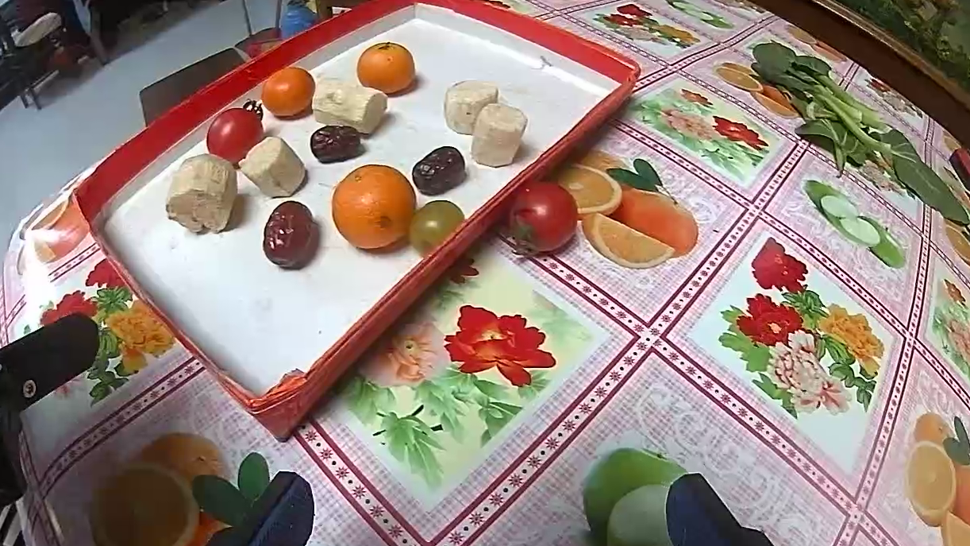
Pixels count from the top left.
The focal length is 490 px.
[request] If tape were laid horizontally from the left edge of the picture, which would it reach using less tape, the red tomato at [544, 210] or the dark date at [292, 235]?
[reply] The dark date.
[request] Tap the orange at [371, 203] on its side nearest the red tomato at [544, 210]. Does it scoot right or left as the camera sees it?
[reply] Left.
